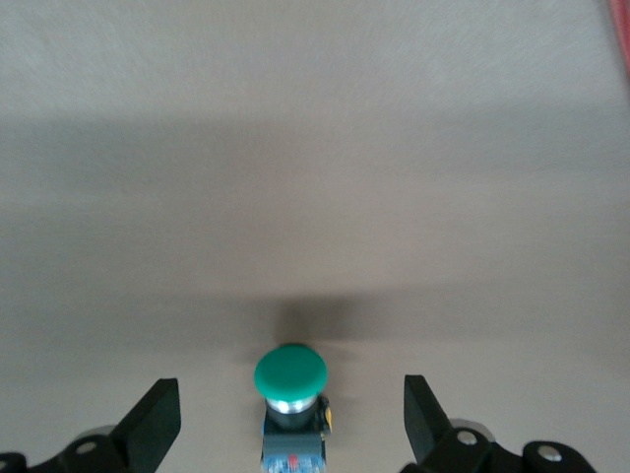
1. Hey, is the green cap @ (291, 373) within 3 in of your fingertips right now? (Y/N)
Y
